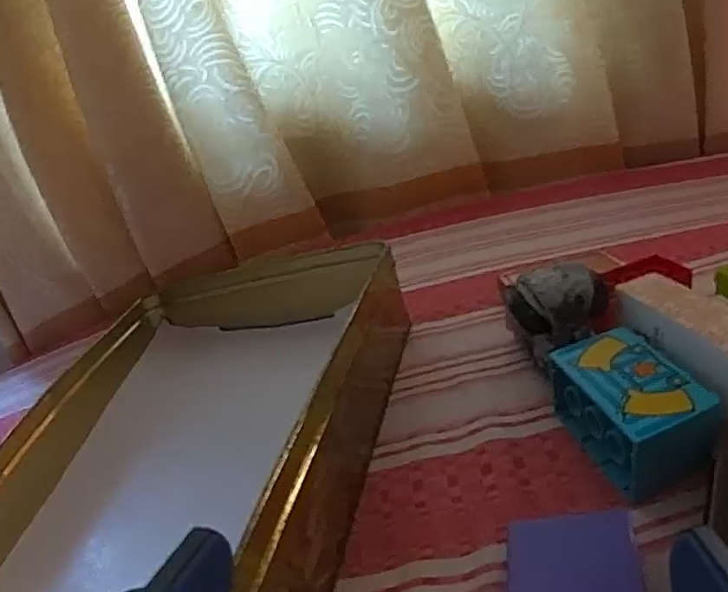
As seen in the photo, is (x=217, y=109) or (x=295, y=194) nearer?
(x=217, y=109)

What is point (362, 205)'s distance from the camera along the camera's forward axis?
523 millimetres

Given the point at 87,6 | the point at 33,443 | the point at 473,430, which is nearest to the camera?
the point at 473,430

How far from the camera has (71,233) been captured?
0.48 meters

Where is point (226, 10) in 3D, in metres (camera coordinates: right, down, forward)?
(-0.136, -0.268, 0.434)

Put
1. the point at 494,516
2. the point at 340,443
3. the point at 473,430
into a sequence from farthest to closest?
the point at 473,430
the point at 340,443
the point at 494,516

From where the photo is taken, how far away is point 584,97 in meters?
0.46

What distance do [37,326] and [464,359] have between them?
19.94 inches

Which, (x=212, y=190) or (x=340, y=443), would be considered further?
(x=212, y=190)

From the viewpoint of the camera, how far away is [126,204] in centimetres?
47.8

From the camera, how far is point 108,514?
0.23 meters

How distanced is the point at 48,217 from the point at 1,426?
0.679 ft

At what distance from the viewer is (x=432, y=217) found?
498mm

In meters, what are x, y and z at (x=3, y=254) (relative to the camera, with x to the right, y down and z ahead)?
(-0.402, -0.063, 0.487)

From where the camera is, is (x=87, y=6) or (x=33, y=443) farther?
(x=87, y=6)

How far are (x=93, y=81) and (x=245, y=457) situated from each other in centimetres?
38.6

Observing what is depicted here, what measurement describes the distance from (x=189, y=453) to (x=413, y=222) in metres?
0.32

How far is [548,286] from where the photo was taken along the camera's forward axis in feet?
0.72

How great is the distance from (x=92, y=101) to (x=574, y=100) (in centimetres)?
45.5

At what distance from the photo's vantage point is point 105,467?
26.6 cm

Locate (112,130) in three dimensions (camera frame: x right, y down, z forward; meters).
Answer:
(-0.239, -0.161, 0.443)

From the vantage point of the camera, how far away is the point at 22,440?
0.25m

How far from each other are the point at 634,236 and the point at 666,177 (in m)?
0.16
